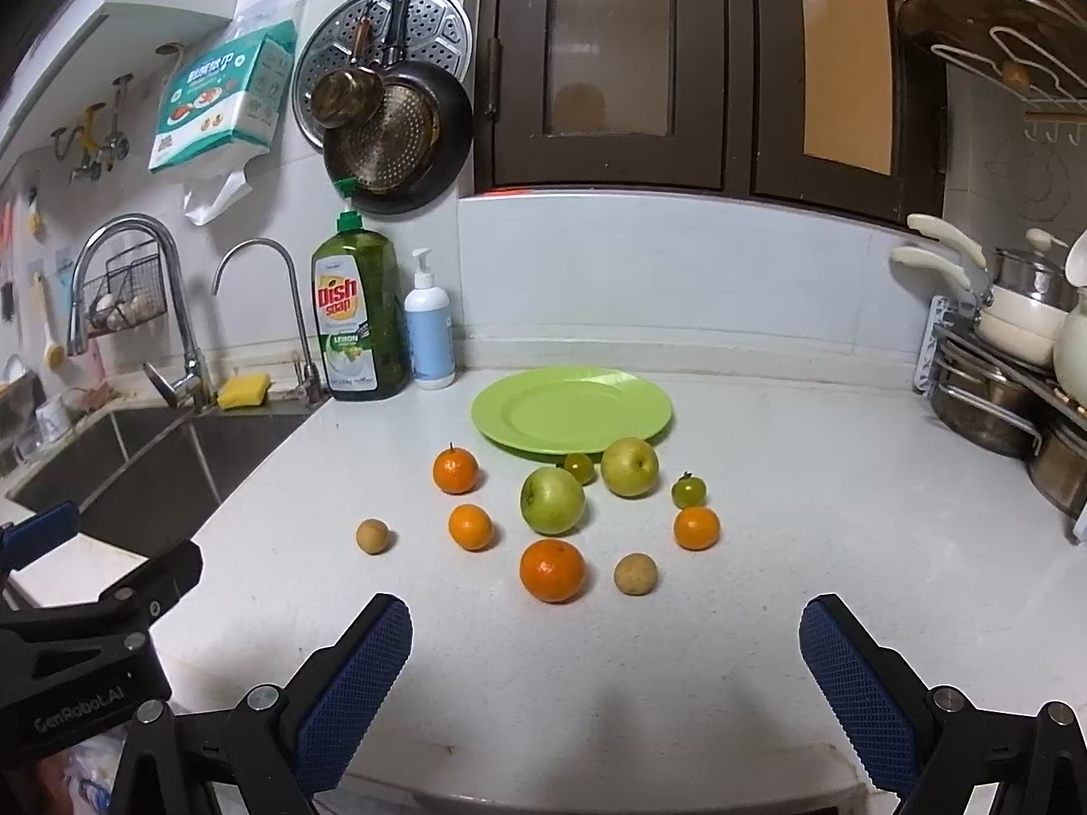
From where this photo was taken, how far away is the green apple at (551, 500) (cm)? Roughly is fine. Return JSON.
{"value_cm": 34}

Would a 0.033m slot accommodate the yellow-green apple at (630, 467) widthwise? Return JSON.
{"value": false}

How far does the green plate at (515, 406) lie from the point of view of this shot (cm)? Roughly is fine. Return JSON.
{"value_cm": 55}

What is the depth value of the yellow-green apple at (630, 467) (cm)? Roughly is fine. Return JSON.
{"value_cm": 38}

